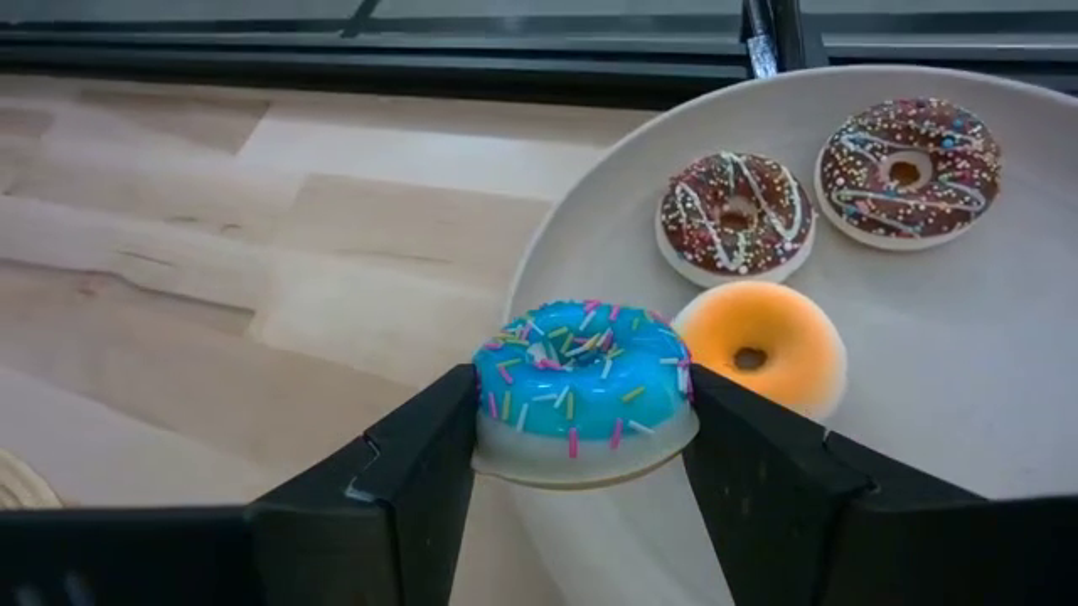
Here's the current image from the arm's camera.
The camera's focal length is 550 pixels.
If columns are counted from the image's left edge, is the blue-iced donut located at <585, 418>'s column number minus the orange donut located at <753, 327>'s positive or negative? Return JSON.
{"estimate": "negative"}

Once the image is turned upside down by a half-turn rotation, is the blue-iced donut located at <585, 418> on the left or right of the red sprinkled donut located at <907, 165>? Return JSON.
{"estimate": "right"}

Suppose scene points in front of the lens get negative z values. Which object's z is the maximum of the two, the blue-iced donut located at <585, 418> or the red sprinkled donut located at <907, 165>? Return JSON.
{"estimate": "the blue-iced donut"}

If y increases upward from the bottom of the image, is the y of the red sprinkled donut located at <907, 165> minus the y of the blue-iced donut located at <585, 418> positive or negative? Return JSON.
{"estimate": "positive"}

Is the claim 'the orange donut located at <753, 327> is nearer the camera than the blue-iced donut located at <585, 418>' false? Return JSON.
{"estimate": "yes"}

